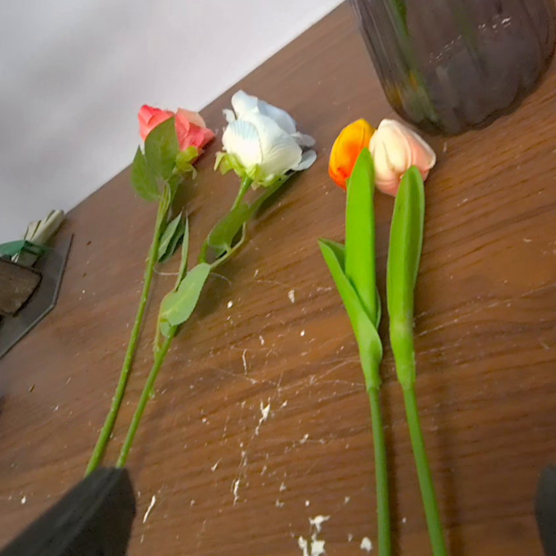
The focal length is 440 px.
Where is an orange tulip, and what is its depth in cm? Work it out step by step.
Position in the image: (340, 154)
Edges: (332, 179), (364, 120)
Apparent size = √((364 - 332)² + (179 - 120)²) = 67 px
Physical size ≈ 4.4 cm
Depth = focal length · physical size / apparent size = 440 · 4.4 / 67 = 28.9 cm
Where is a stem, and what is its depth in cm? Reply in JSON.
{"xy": [165, 195], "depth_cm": 44.3}
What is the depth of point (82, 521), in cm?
7.7
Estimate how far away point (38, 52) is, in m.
0.57
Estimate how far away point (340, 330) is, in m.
0.24
